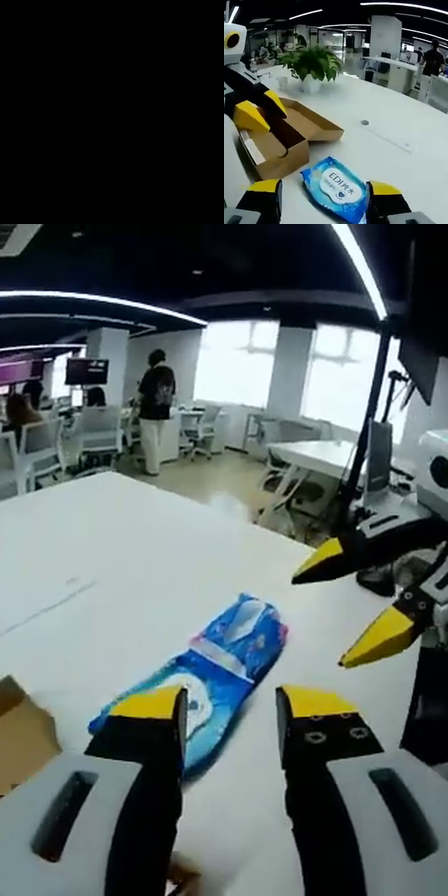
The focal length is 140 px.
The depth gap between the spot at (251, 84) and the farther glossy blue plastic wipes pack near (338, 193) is 0.101 meters.
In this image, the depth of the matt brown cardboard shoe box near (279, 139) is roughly 0.455 meters.
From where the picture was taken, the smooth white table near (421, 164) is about 0.391 meters away.
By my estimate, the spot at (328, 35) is 5.825 meters from the camera.
